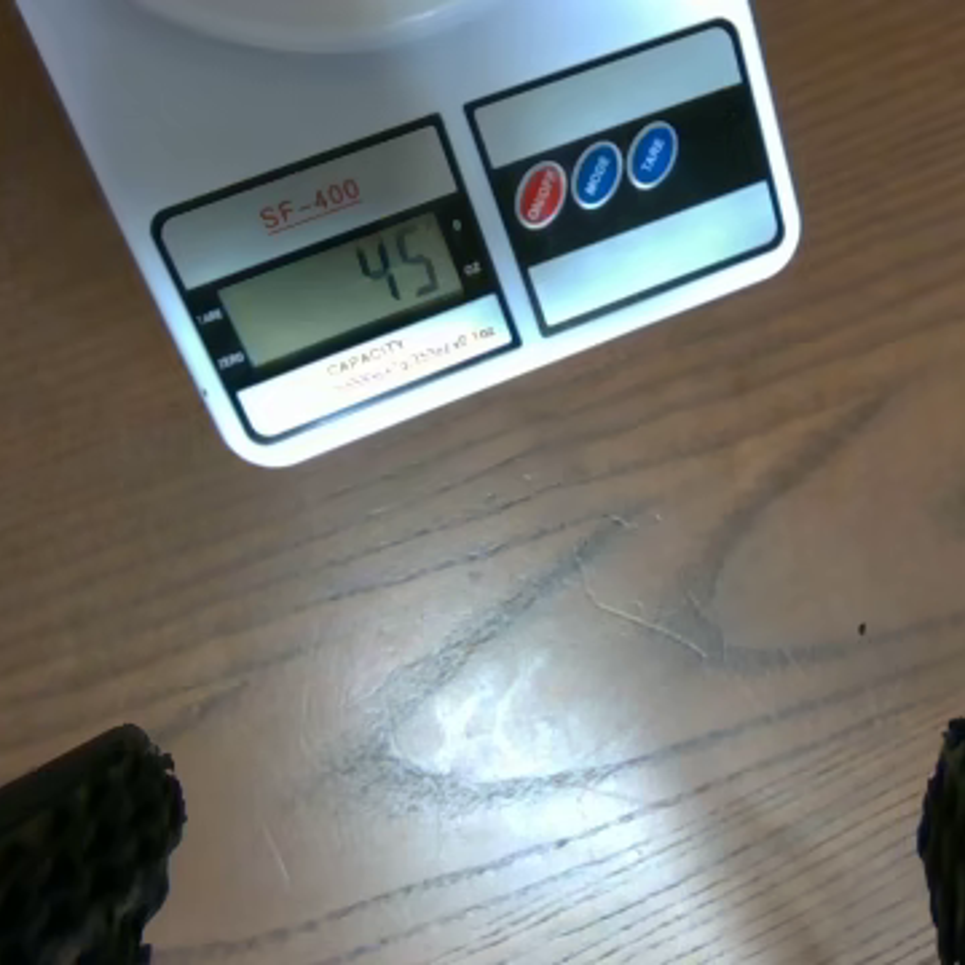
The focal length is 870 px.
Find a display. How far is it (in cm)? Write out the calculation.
Position in the image: (381, 277)
Edge pixels: (236, 328), (448, 253)
Apparent size = sqrt((448 - 236)^2 + (328 - 253)^2) = 225 px
Physical size: about 5.0 cm
Distance = focal length * physical size / apparent size = 870 * 5.0 / 225 = 19.3 cm
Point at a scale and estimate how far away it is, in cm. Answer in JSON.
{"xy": [419, 210], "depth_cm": 19.6}
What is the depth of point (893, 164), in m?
0.238
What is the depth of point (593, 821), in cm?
25.0
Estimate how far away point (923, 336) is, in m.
0.248
